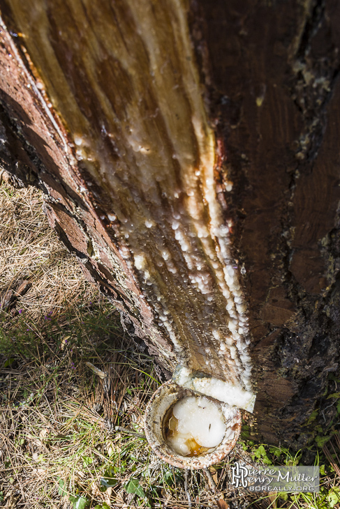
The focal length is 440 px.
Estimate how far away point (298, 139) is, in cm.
36.2
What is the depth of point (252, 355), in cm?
55.8
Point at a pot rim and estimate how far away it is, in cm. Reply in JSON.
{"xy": [163, 444], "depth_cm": 64.6}
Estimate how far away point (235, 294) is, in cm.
47.8
